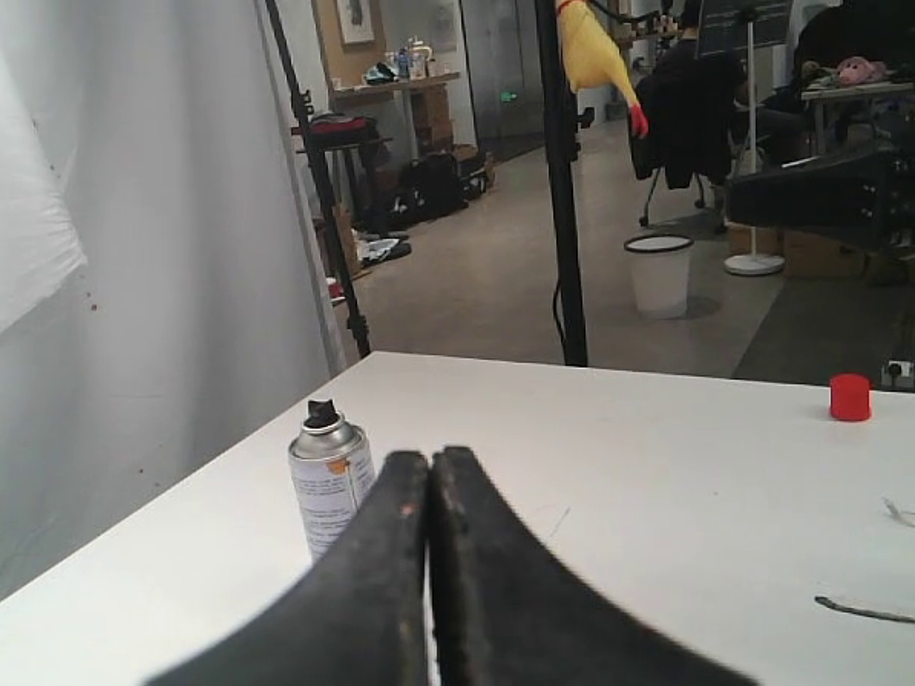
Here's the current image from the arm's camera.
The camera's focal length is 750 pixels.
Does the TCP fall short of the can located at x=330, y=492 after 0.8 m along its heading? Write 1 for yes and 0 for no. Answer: 0
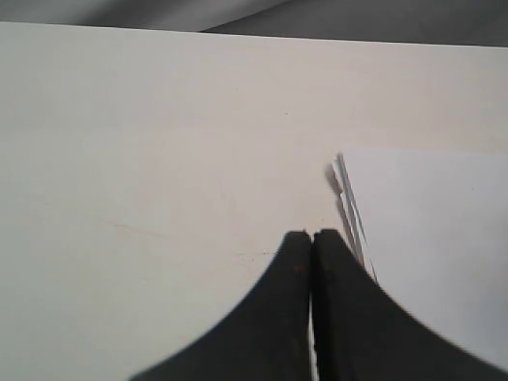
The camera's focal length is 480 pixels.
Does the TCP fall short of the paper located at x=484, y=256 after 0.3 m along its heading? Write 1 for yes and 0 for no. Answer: 0
